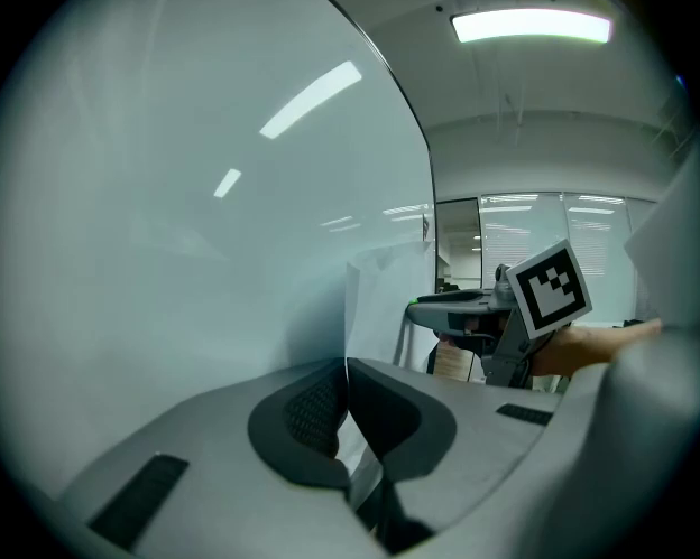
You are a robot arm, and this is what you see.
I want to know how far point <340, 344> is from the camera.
About 12.2 centimetres
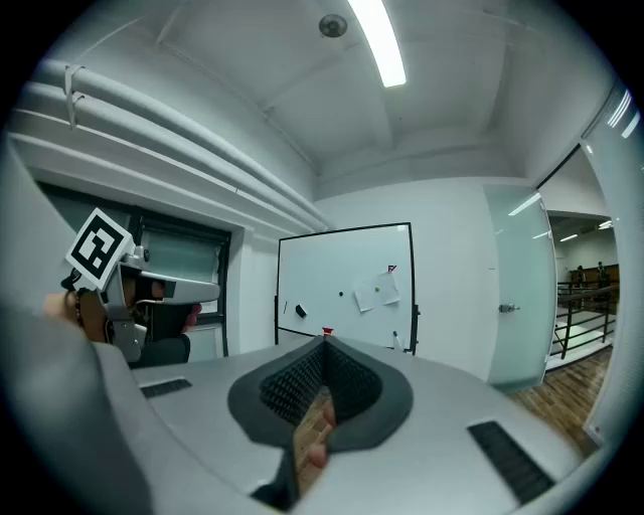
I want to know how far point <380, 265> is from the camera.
About 105.8 centimetres
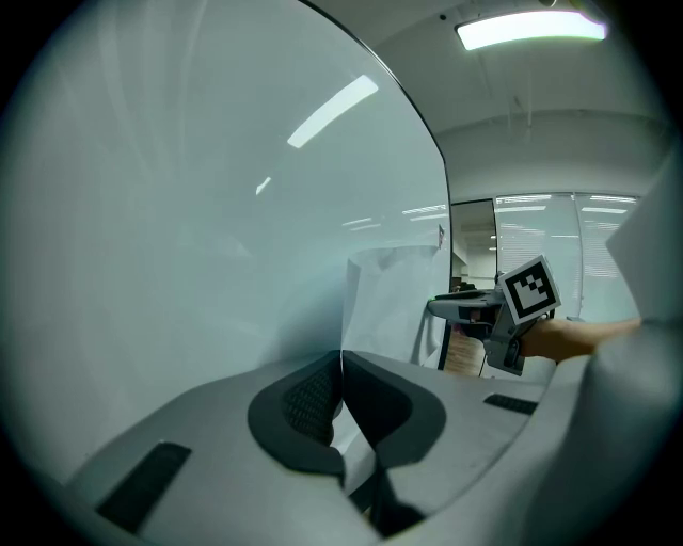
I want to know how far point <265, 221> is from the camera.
About 8.1 centimetres
